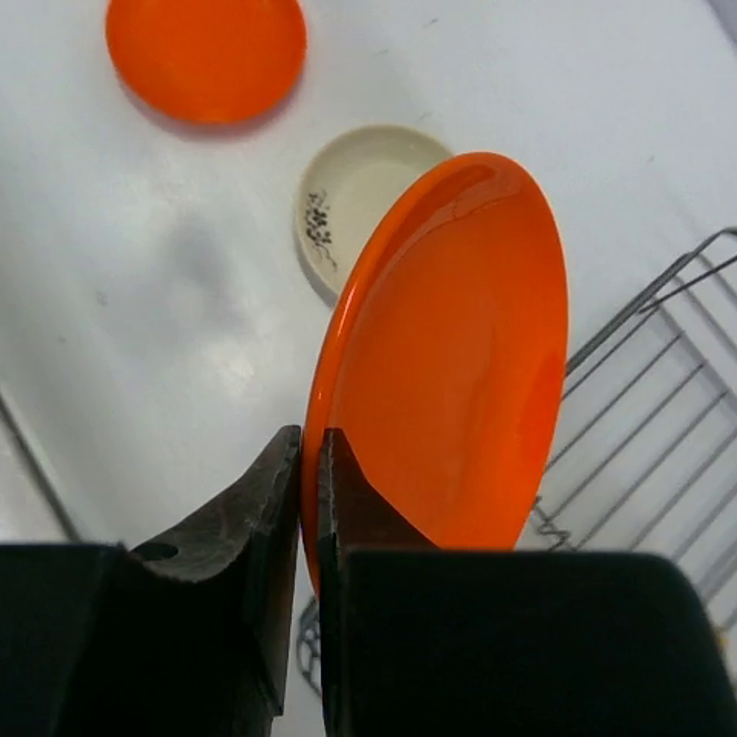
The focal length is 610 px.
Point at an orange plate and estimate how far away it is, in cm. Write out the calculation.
Pixel: (203, 60)
Edge pixels: (114, 61), (303, 61)
Size in the image = 303 - 114 = 189 px
Physical size ≈ 14.3 cm
Depth = focal length · physical size / size in the image = 610 · 14.3 / 189 = 46.2 cm
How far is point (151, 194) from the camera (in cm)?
44.9
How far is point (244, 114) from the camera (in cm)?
45.9
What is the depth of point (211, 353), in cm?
44.2
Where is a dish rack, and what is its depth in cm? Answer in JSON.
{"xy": [680, 459], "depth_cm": 50.0}
